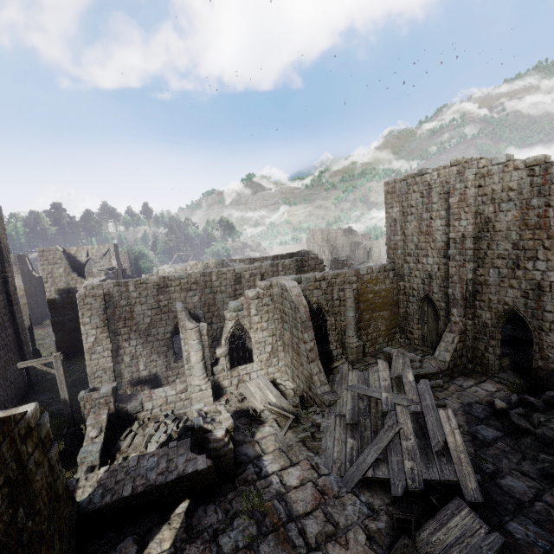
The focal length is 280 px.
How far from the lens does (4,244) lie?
1914 centimetres

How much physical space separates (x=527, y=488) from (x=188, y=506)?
35.9ft

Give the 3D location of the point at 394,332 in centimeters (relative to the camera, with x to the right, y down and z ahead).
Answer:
(873, 416, 2062)

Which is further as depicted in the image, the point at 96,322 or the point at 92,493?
the point at 96,322

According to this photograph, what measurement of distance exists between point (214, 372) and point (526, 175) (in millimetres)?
18260

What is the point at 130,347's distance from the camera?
1689 centimetres

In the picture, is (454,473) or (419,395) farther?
(419,395)

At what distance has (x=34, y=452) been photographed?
251 inches

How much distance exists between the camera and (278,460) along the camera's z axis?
10750mm

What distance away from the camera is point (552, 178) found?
1205 cm

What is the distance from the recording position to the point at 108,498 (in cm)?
862

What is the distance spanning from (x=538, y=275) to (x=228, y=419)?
15.3 meters

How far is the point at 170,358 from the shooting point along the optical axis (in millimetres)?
17875

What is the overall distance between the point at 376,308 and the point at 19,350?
83.5 ft

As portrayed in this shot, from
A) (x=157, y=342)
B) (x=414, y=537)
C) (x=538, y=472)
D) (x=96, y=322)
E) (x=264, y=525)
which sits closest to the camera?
(x=414, y=537)

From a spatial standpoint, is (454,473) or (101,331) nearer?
(454,473)

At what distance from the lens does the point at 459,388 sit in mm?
14477

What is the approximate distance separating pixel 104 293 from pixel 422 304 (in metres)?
20.5

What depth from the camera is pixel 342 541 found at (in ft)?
25.3

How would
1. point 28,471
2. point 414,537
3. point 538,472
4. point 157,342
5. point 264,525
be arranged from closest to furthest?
point 28,471, point 414,537, point 264,525, point 538,472, point 157,342

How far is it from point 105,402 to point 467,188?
21.4 meters

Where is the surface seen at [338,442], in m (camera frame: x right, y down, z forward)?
(2.44, 6.54, 10.92)

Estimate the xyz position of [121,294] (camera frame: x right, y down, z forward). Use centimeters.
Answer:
(-925, 106, 1648)
